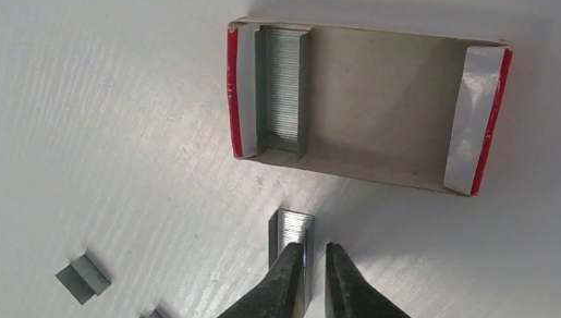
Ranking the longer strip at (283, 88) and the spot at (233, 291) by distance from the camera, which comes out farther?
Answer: spot at (233, 291)
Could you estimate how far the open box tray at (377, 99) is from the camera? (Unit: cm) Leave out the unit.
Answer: 12.4
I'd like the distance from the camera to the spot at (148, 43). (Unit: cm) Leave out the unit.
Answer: 14.4
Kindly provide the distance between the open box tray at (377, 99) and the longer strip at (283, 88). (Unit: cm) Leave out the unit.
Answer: 2.6
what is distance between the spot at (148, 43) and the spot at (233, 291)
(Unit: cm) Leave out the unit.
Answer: 9.0
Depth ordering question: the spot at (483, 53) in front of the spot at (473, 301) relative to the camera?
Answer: yes
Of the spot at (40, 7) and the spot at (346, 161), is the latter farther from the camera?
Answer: no
